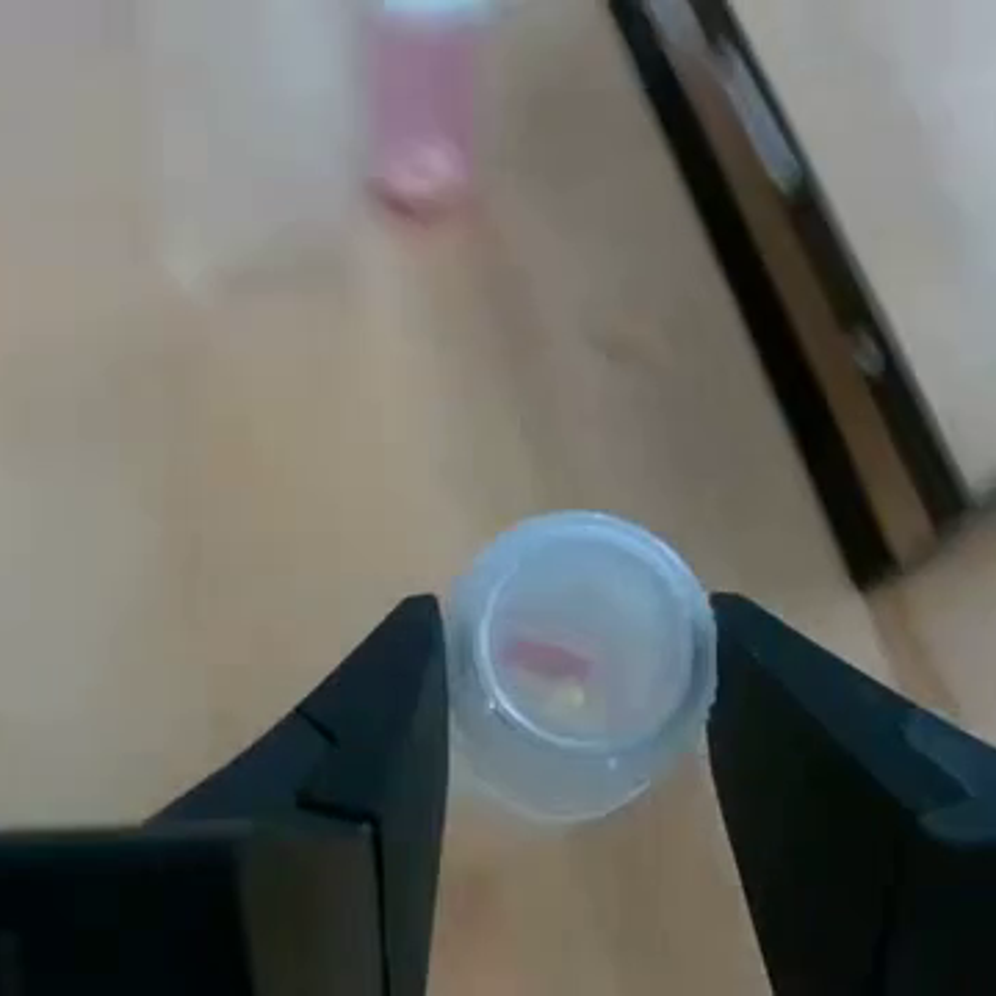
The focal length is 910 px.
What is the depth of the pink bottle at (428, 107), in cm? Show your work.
Physical size ≈ 2.1 cm
Endpoints: (374, 107), (471, 107)
Size in pixels = 471 − 374 = 97 px
Distance = focal length × physical size ÷ size in pixels = 910 × 2.1 ÷ 97 = 19.7 cm
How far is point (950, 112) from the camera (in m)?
0.187
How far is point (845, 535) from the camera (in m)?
0.195
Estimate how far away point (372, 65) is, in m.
0.186
